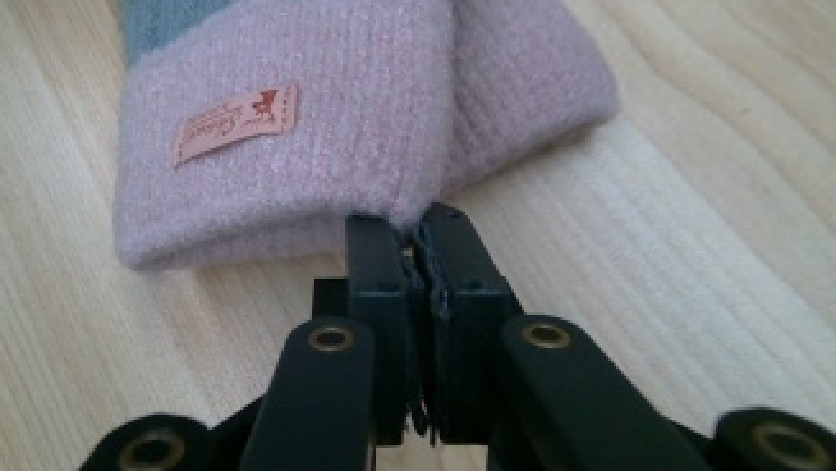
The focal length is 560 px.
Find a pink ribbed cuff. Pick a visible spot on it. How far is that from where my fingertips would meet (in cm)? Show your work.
Where the fingertips would meet: pixel (398, 239), depth ≈ 11.2 cm
Pink ribbed cuff: pixel (348, 39), depth ≈ 12.1 cm
Ahead = object depth - fingertip depth = 12.1 - 11.2 = 0.9 cm
Right of the fingertips ≈ -1.0 cm
Down from the fingertips ≈ -4.3 cm
Total distance = √(ahead² + right² + down²) = √(0.9² + (-1.0)² + (-4.3)²) = 4.5 cm
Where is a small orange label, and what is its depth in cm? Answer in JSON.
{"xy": [254, 113], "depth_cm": 12.1}
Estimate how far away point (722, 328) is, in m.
0.13
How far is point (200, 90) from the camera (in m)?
0.13
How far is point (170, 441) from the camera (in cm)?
5.7
